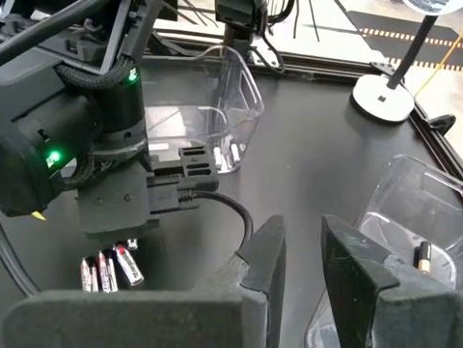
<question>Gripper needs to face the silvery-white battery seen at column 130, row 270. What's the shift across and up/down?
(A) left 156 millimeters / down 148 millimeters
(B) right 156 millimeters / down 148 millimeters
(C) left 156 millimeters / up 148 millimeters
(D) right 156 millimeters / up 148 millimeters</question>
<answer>(A) left 156 millimeters / down 148 millimeters</answer>
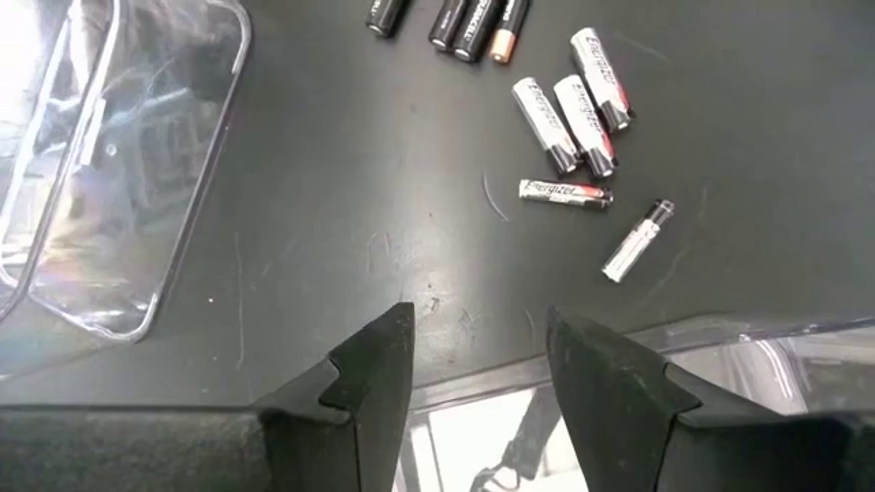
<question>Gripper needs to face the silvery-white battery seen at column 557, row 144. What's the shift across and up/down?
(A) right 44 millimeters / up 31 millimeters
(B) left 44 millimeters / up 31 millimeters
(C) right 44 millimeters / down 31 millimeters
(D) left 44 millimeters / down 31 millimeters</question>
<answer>(A) right 44 millimeters / up 31 millimeters</answer>
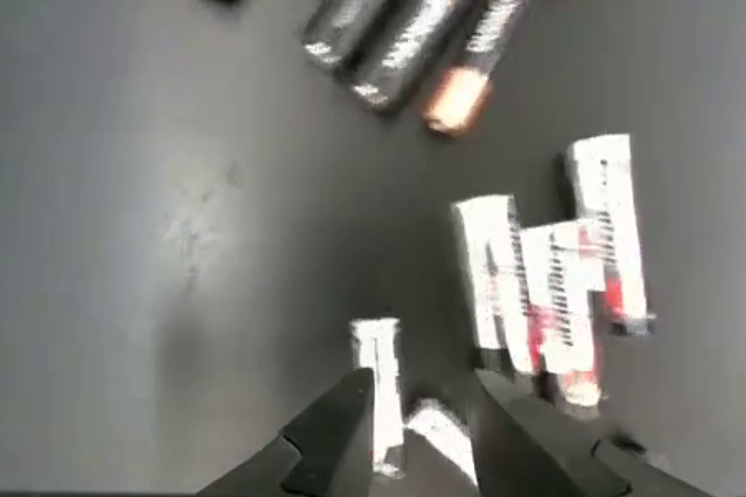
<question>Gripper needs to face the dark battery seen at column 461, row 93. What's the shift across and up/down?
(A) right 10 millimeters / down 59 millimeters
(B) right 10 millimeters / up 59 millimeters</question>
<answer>(B) right 10 millimeters / up 59 millimeters</answer>
